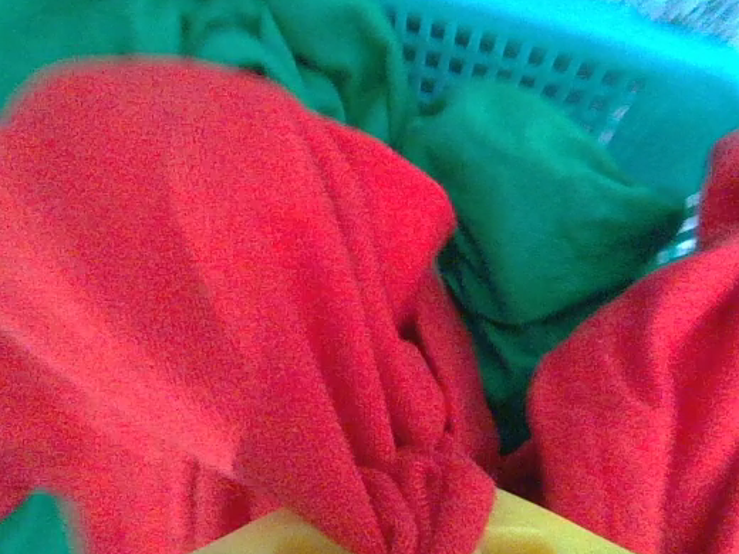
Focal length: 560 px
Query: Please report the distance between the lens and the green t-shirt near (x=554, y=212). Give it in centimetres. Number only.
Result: 15.7
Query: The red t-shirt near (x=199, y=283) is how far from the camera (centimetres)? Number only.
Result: 10.1
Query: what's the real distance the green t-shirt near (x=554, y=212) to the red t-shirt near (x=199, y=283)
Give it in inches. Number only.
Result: 4.0
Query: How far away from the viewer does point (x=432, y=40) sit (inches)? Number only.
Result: 9.2
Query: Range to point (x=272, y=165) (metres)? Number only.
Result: 0.113
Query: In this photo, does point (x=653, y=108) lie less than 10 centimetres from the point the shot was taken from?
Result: nope
